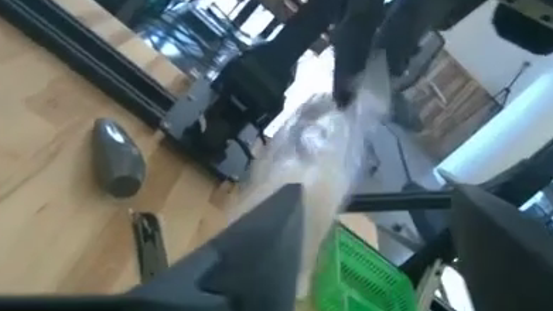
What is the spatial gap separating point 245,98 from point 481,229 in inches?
19.92

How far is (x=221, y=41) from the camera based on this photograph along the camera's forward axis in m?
2.793

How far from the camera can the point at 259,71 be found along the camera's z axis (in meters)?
0.564

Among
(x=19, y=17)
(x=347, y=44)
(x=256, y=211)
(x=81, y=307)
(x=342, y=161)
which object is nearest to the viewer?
(x=81, y=307)

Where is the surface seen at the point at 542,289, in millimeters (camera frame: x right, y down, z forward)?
(40, 20, 66)

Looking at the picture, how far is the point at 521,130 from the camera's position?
13.527 feet

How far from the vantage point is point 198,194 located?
586 millimetres

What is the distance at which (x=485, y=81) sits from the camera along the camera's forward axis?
174.64 inches

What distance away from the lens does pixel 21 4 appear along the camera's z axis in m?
0.590

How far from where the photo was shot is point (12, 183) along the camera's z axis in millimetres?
431

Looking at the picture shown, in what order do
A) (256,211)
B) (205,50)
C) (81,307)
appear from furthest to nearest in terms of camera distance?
(205,50) → (256,211) → (81,307)

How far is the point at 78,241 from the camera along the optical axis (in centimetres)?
43.2

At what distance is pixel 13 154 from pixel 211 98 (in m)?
0.266

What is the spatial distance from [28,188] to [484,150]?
14.767ft

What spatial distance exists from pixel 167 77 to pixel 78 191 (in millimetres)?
312

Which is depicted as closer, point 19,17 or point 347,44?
point 347,44

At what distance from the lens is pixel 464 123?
4.507m

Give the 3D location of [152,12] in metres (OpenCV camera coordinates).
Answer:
(-0.611, -0.717, 2.346)

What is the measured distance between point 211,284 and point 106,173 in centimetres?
43.9

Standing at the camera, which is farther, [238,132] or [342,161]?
[238,132]

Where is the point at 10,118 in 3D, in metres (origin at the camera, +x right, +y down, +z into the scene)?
(-0.254, -0.037, 0.479)

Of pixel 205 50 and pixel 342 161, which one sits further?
pixel 205 50

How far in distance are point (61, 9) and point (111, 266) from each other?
37.9 centimetres
